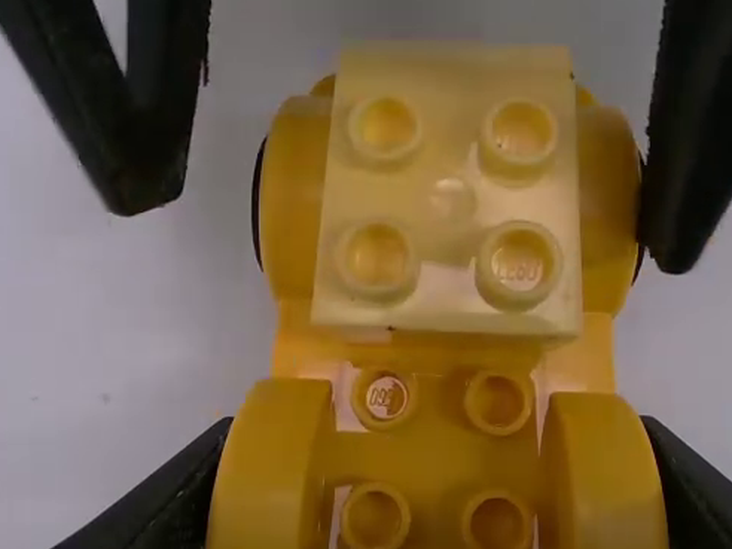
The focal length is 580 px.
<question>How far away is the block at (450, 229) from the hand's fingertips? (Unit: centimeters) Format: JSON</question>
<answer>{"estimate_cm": 4.2}</answer>
